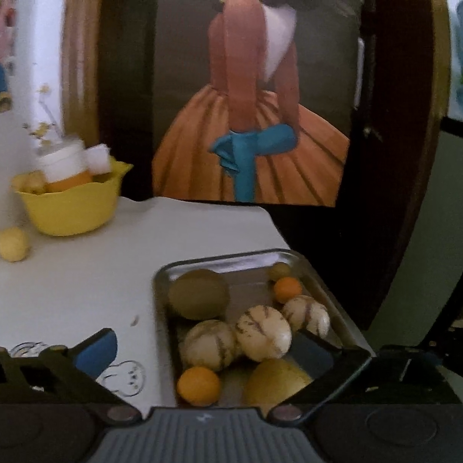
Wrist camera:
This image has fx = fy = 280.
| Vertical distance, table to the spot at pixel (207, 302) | 3 cm |
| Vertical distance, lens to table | 22 cm |
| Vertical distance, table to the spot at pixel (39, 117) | 20 cm |
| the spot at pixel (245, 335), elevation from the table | 5 cm |
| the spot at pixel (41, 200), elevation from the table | 8 cm |
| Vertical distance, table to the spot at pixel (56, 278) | 0 cm |
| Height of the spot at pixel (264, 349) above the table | 5 cm |
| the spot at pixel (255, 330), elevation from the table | 5 cm |
